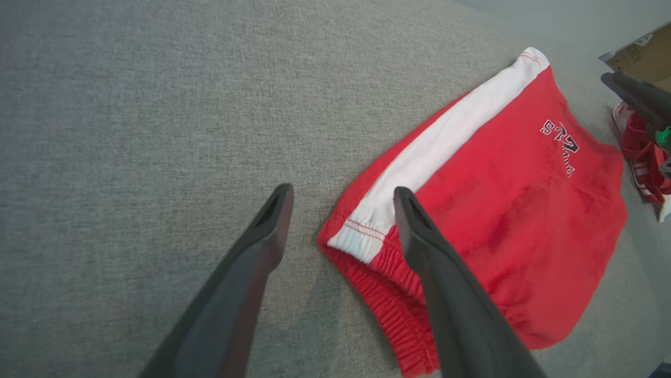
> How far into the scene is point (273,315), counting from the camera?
About 11.7 cm.
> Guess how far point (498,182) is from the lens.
About 18.9 cm.
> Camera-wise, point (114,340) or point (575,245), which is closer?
Point (114,340).
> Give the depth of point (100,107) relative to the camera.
About 11.1 cm.
